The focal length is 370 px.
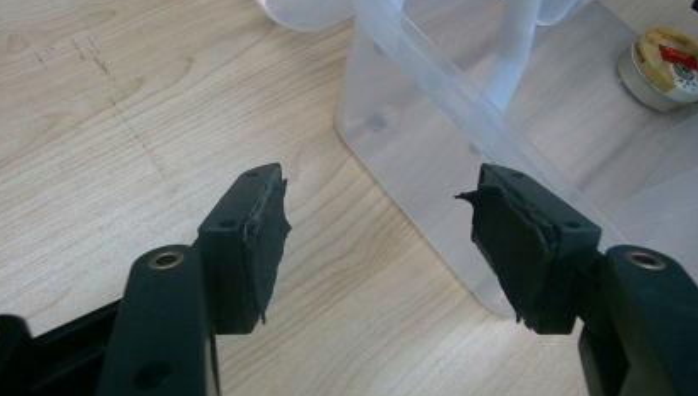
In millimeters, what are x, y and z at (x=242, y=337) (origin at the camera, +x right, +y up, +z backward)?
(-53, -69, -182)

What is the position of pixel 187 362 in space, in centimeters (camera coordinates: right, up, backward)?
(-2.2, -2.3, -5.1)

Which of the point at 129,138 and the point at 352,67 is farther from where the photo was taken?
the point at 129,138

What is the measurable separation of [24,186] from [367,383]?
0.204 meters

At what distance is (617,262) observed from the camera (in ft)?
0.224

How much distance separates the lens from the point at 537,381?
0.198 m

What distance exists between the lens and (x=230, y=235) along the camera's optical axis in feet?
0.244

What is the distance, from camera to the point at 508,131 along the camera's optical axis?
0.422ft

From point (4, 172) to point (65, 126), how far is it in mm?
37

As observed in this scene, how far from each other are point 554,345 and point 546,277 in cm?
16.5

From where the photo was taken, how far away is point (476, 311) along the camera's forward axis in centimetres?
20.7

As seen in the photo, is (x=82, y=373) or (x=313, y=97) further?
(x=313, y=97)

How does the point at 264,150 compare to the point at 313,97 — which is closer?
the point at 264,150

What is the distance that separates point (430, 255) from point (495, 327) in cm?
5.3

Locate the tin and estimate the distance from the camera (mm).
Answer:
(668, 70), 280 mm

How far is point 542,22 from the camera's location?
31.5 centimetres

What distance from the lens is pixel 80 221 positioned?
0.624 ft

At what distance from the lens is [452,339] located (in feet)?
0.653
